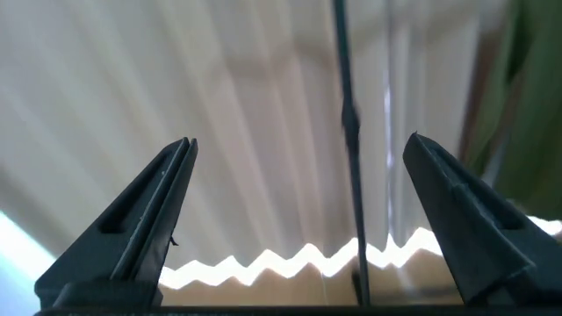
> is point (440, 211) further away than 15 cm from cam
No.
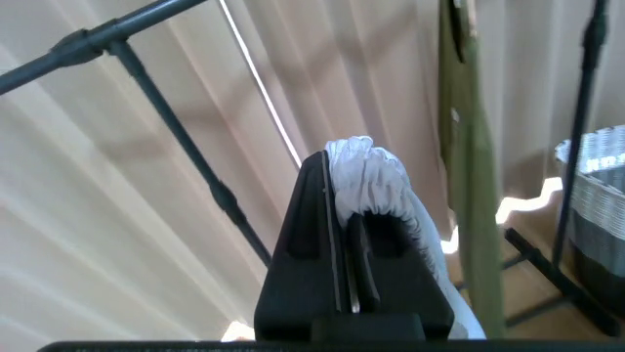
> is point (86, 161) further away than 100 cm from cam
No.
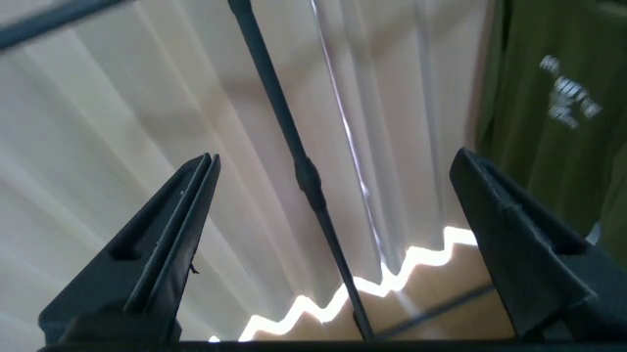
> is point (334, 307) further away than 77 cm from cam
Yes.
